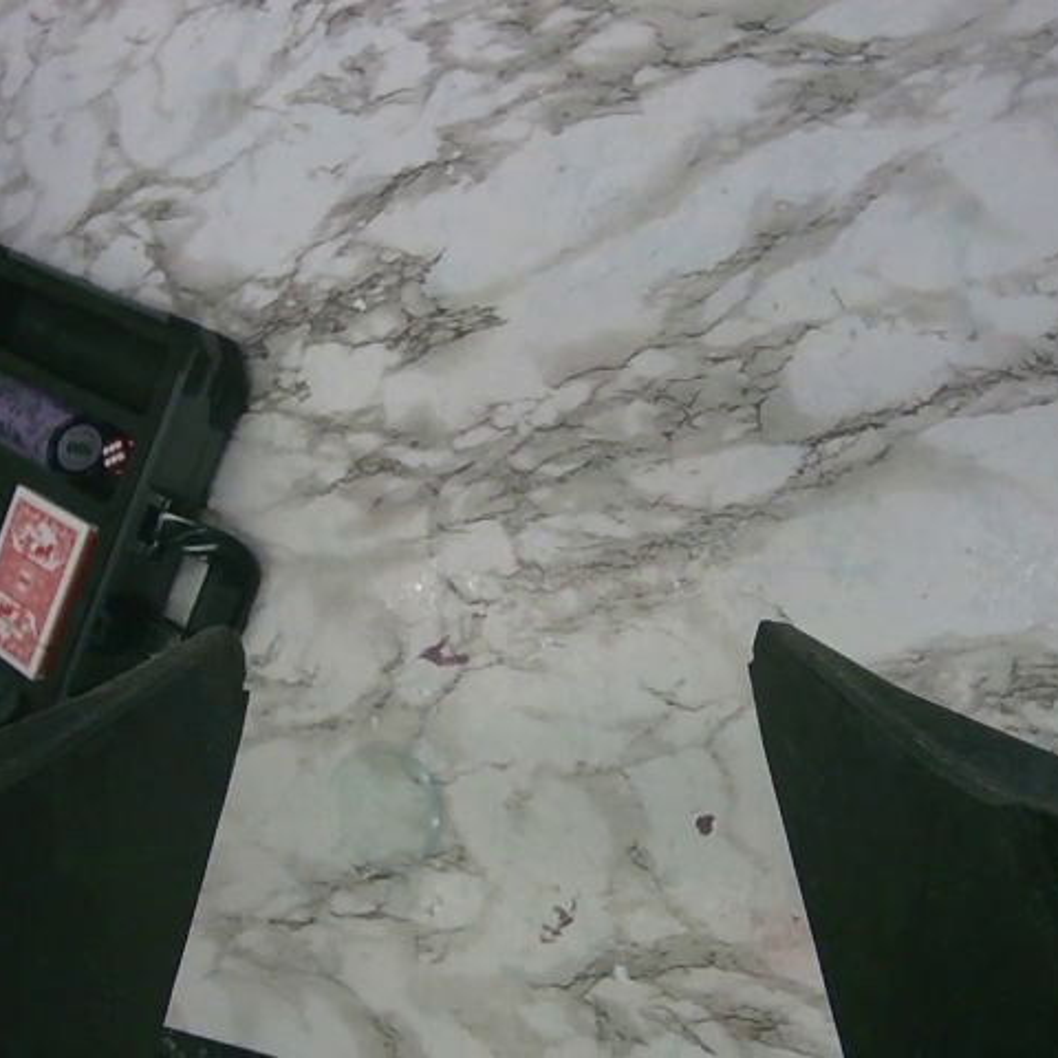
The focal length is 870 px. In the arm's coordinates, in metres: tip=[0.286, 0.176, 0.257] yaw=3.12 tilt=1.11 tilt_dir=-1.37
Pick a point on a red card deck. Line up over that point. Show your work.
Red card deck: at (42, 545)
Where the gripper would land: (759, 675)
Offset right in the image: about -0.369 m
Offset up in the image: about 0.077 m
Image right, in the arm's axes = (cos(yaw), sin(yaw)) = (cos(3.12), sin(3.12)) = (-1.000, 0.022)
Image up, in the arm's axes = (-sin(yaw), cos(yaw)) = (-0.022, -1.000)
Move = offset right * image right + offset up * image up = -0.369 * (-1.000, 0.022) + 0.077 * (-0.022, -1.000) = (0.367, -0.085) m
Goal = tip + move = (0.286, 0.176) + (0.367, -0.085) = (0.653, 0.091) m
Length of the move = sqrt(0.367^2 + (-0.085)^2) = 0.377 m
Lined up to begin with (within 0.02 m)? 0.377 >= 0.02, so no
